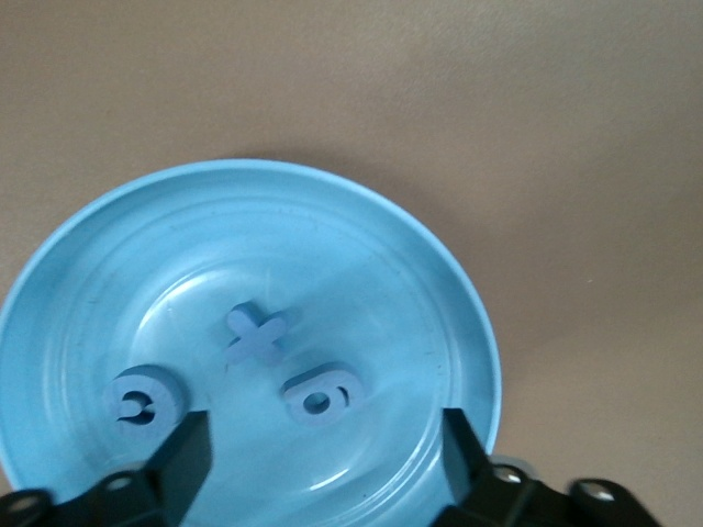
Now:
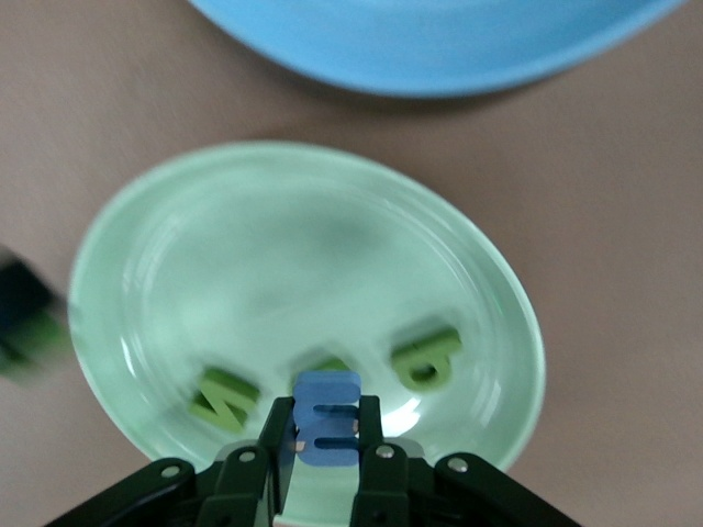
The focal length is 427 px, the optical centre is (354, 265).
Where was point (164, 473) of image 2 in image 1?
on the gripper
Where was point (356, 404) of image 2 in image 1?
on the gripper
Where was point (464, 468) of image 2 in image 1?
on the gripper
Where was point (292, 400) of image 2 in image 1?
on the gripper
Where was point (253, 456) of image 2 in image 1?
on the gripper
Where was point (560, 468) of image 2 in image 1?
out of view
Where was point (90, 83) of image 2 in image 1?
out of view
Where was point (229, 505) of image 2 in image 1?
on the gripper
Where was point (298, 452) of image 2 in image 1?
on the gripper
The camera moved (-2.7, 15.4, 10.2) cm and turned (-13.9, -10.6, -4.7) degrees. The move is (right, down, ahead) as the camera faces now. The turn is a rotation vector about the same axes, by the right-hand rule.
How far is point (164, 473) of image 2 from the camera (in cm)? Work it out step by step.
Same point in image 1: it moves with the camera, so can't triangulate
Estimated depth ≈ 10.6 cm
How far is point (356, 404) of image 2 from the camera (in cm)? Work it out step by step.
Same point in image 1: it moves with the camera, so can't triangulate
Estimated depth ≈ 15.3 cm
